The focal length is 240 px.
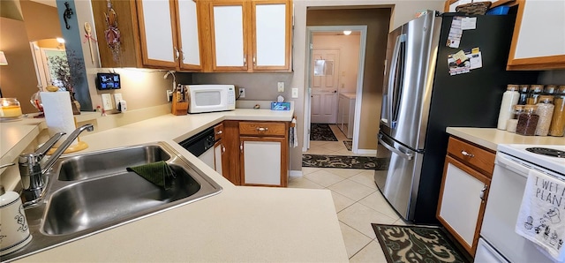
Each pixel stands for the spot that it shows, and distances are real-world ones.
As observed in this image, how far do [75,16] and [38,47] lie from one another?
374 millimetres

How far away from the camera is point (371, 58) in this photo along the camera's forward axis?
363 cm

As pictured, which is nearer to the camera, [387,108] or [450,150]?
[450,150]

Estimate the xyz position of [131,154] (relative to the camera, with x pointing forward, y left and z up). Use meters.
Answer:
(1.29, 0.82, -0.13)

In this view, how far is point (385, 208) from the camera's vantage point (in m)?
2.32

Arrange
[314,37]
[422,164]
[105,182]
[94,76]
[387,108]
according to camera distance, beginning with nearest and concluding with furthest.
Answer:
[105,182], [94,76], [422,164], [387,108], [314,37]

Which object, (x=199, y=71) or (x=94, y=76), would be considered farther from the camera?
(x=199, y=71)

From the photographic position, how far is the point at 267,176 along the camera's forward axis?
97.5 inches

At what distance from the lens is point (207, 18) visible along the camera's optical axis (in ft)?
7.86

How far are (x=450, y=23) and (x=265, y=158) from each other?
1.88 metres

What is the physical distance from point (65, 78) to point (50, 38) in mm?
346

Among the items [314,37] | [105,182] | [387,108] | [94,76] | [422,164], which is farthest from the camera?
[314,37]

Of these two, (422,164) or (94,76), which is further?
(422,164)

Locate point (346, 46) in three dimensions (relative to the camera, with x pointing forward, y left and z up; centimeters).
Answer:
(571, -155, 206)

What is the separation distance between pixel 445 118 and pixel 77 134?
7.49 ft

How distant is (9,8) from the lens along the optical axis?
1.46 metres

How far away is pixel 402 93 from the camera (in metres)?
2.06

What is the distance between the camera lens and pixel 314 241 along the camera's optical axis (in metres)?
0.57

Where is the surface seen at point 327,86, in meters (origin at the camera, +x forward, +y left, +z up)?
(6.02, -1.14, 1.16)

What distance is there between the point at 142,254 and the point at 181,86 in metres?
2.15

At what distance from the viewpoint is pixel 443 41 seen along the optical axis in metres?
1.72

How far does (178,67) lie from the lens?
2102mm

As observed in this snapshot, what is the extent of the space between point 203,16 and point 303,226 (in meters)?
2.41
